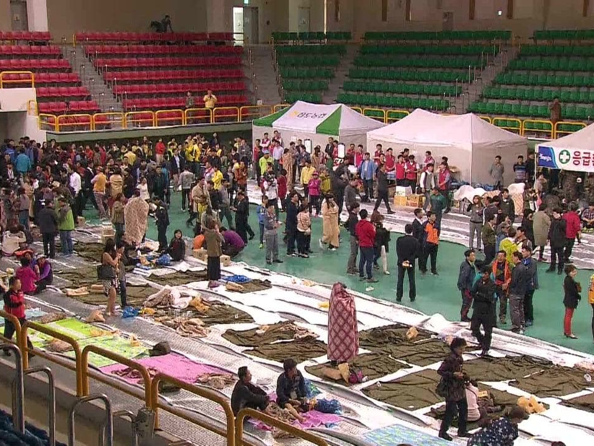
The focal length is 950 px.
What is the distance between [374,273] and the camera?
16.2 m

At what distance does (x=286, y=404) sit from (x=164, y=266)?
7.17 meters

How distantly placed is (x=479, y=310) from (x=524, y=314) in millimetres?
1520

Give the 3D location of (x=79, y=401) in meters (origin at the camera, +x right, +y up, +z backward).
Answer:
(-1.60, -1.31, -6.98)

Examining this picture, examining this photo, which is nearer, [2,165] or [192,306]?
[192,306]

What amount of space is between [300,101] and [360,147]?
410cm

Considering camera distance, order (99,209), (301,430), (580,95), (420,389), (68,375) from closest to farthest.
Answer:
(301,430)
(68,375)
(420,389)
(99,209)
(580,95)

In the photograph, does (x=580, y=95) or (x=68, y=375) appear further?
(x=580, y=95)

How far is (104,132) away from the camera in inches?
1084

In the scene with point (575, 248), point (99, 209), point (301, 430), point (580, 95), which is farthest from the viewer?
point (580, 95)

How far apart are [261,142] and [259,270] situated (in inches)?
435

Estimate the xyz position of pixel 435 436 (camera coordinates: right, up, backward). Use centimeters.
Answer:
(140, -214, -949)

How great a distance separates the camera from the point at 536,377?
10988 millimetres

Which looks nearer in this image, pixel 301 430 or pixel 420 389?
pixel 301 430

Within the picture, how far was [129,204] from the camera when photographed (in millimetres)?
17836

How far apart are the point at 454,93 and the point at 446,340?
57.9ft

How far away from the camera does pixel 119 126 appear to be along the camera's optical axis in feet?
93.4

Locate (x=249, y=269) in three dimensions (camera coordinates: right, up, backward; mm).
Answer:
(-824, -803, -16256)

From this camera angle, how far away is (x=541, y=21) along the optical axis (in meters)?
30.5

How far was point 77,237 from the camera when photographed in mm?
19205

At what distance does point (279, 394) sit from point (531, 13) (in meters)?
23.9

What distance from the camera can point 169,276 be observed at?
625 inches

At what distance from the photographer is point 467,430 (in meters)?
9.63
